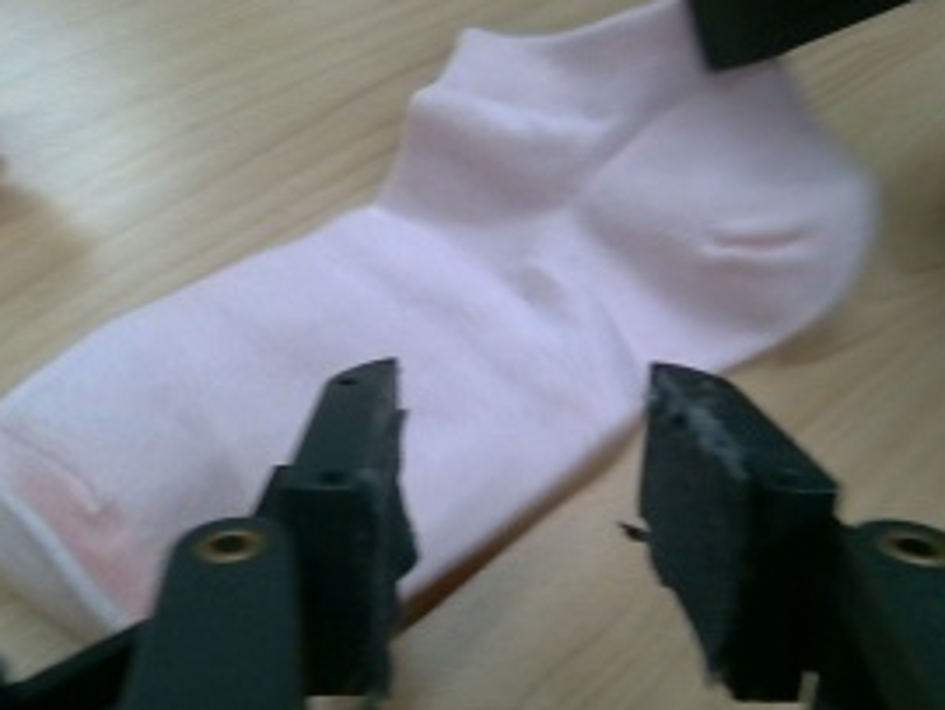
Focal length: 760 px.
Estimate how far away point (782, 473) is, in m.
0.07
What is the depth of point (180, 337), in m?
0.15
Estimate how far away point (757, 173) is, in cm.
15.4
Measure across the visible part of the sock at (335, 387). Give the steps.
Actual size: about 16.5 cm
Opposite edges: (36, 599), (779, 75)
Size in pixels = sqrt((779 - 36)^2 + (599 - 75)^2) = 909 px
